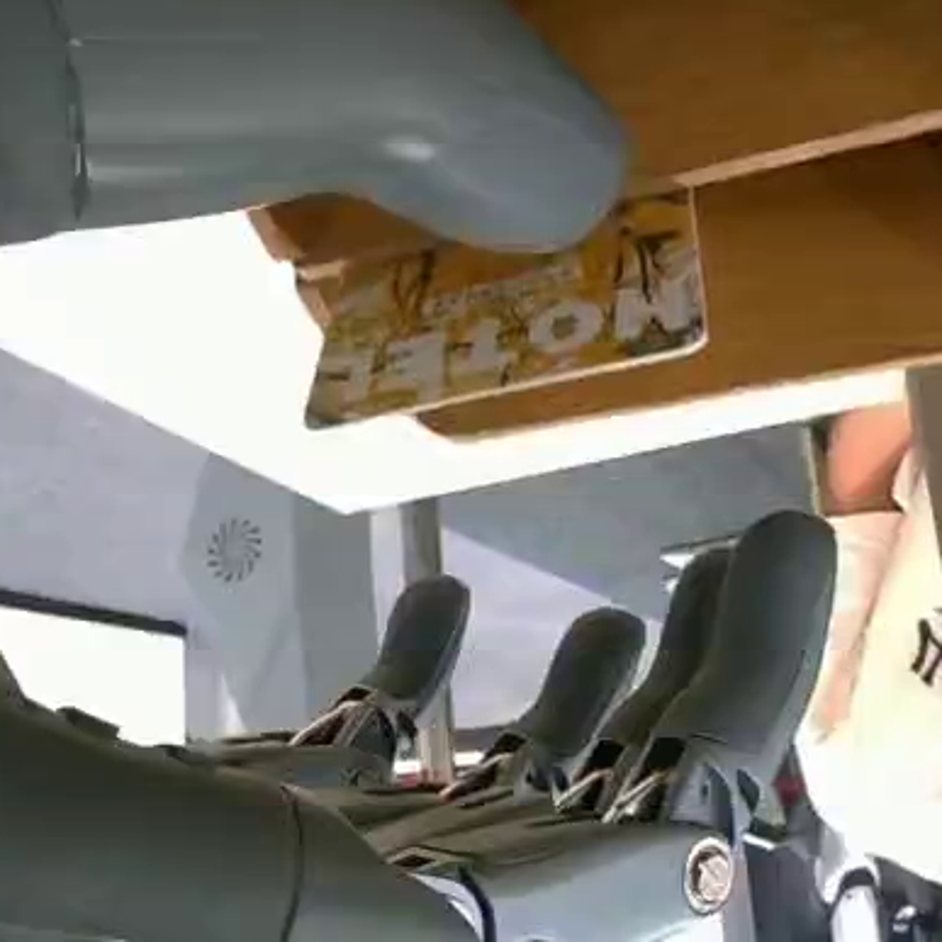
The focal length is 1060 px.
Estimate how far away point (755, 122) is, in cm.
14.0
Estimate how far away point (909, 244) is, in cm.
16.3
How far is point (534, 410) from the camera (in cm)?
16.2
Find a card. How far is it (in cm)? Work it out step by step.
Position in the image: (507, 307)
Opposite edges: (321, 348), (702, 267)
Apparent size = √((702 − 321)² + (348 − 267)²) = 390 px
Physical size ≈ 5.4 cm
Distance from the camera = focal length × physical size ÷ apparent size = 1060 × 5.4 ÷ 390 = 14.7 cm
